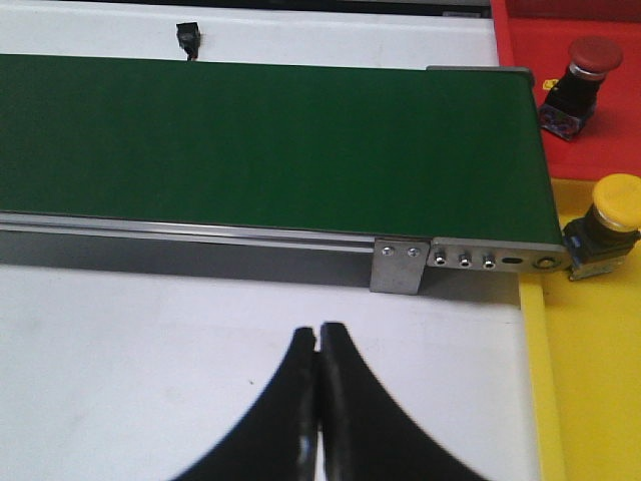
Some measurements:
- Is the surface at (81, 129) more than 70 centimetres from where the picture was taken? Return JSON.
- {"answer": false}
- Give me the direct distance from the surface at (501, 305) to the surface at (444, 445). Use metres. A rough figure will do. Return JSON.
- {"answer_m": 0.10}
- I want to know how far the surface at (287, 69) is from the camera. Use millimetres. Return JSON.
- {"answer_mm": 370}
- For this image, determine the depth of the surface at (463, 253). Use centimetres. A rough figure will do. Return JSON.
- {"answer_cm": 29}
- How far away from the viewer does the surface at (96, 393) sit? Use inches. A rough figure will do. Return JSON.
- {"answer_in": 12}
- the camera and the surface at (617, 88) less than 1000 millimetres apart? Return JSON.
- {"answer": true}
